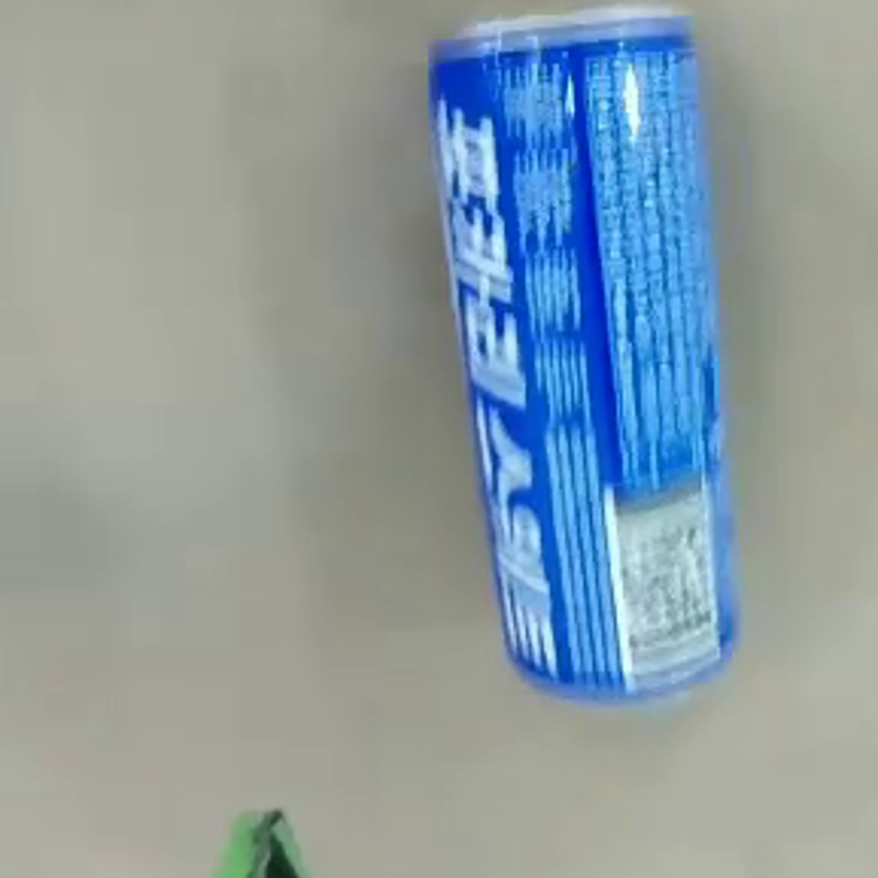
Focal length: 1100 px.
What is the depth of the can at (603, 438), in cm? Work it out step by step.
True span ≈ 13.3 cm
Edge pixels: (555, 16), (634, 698)
Span in pixels = sqrt((634 - 555)^2 + (698 - 16)^2) = 687 px
Distance from the camera = focal length * true span / span in pixels = 1100 * 13.3 / 687 = 21.3 cm
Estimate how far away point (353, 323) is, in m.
0.243
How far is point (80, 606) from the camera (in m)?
0.262
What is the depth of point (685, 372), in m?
0.204
